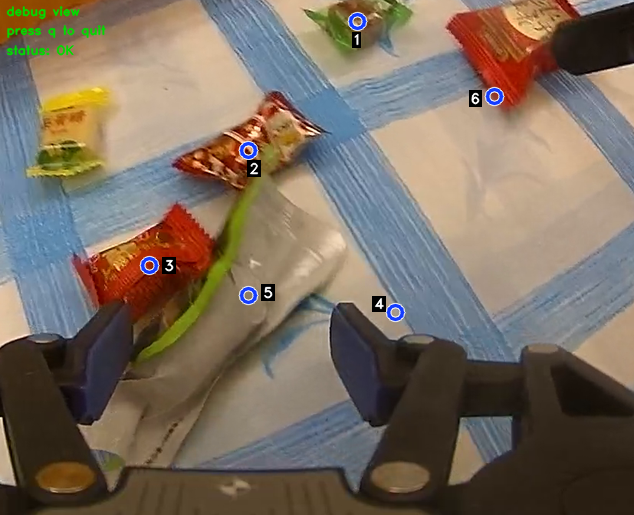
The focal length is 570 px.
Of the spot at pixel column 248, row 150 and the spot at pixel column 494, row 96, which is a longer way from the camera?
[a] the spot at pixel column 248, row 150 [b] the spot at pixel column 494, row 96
[b] the spot at pixel column 494, row 96
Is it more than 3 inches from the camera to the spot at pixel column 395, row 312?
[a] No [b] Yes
[b] Yes
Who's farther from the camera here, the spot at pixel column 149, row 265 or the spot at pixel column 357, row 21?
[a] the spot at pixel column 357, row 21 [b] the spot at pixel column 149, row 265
[a] the spot at pixel column 357, row 21
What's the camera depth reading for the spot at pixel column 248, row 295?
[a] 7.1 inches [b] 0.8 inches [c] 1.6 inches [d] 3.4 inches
[a] 7.1 inches
